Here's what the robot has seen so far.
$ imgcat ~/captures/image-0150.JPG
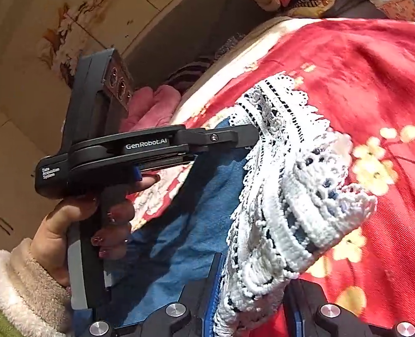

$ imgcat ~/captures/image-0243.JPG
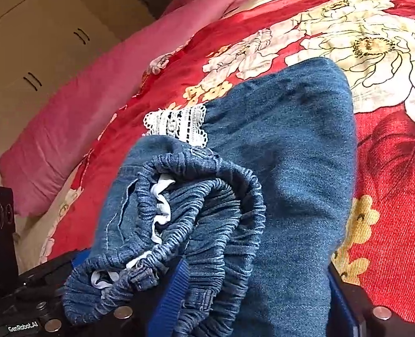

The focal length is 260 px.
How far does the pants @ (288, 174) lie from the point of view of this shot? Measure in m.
about 0.114 m
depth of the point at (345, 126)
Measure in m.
about 0.114 m
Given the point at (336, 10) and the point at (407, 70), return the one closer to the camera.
the point at (407, 70)
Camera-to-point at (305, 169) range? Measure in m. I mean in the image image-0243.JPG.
about 0.112 m
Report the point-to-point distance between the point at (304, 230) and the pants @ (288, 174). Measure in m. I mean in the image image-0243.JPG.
about 0.029 m
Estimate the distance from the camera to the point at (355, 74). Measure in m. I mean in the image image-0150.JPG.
about 0.235 m
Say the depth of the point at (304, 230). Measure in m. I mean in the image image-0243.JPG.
about 0.096 m
